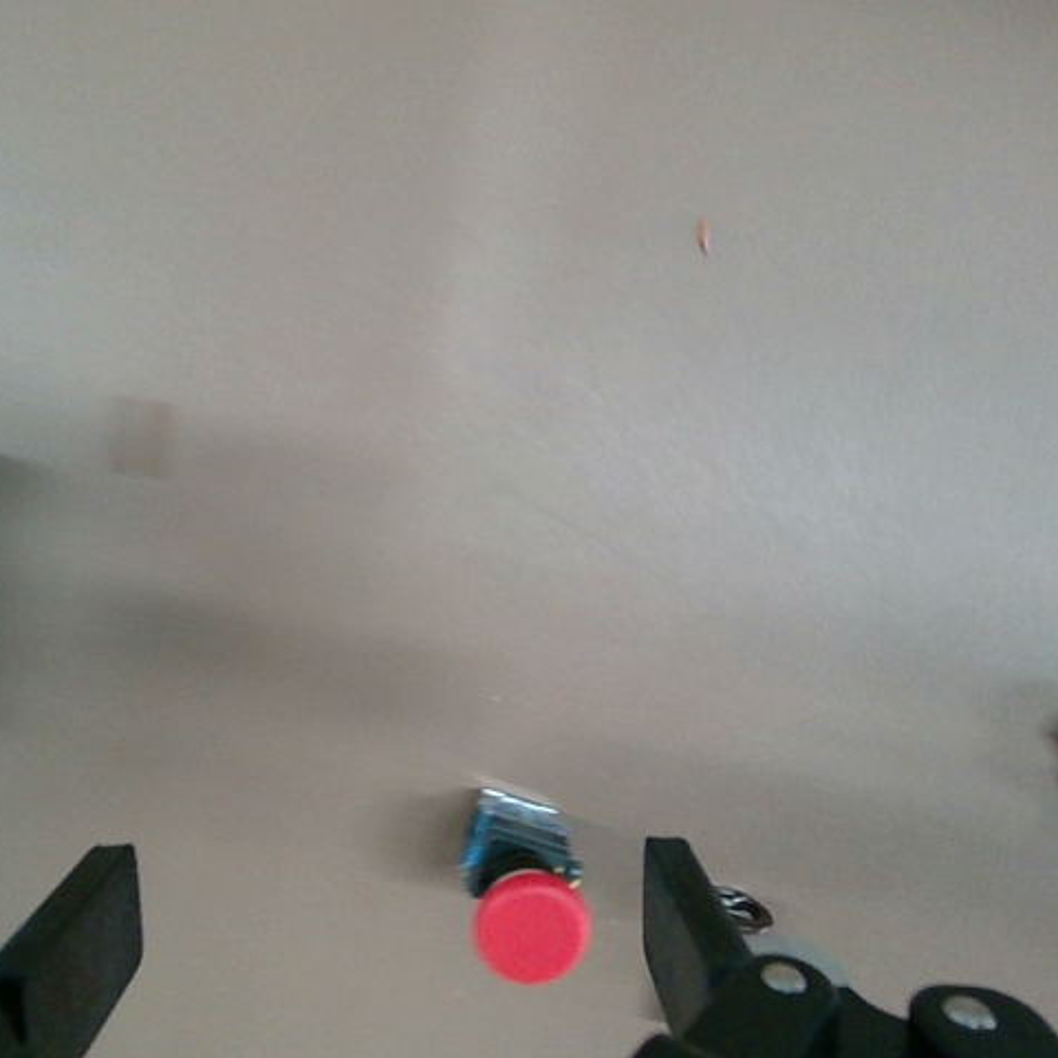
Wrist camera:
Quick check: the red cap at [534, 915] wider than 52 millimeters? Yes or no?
No.
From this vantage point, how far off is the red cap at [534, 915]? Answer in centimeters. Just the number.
27.2
